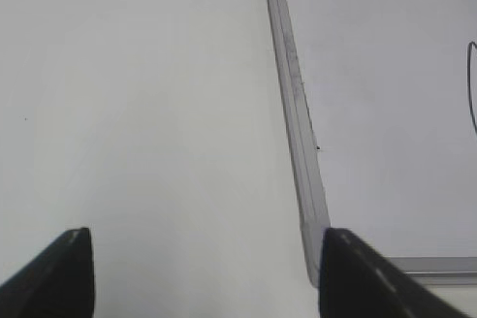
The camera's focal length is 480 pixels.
Please report the left/right offset of the board at (383,114) from the gripper. Report lengths in millimetres. Leave out the unit. Positive means left. -173
What's the approach distance from the fingertips to the board at (383,114) (millimetres)? Leave out the unit. 318
